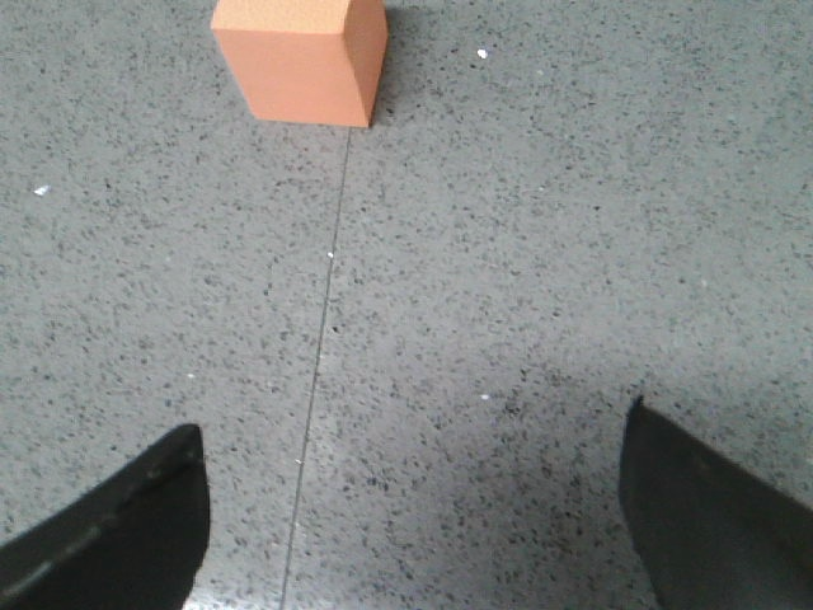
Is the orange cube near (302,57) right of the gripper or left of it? Hmm, left.
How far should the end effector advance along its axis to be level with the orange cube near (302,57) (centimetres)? Roughly 19.7 cm ahead of the tips.
